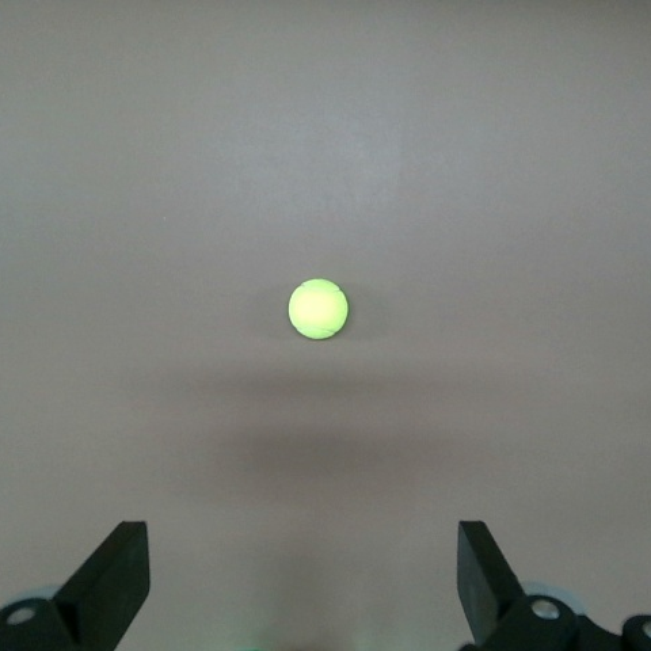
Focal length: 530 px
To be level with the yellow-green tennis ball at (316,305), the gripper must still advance 40.9 cm.
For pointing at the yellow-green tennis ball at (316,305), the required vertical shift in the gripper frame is up.
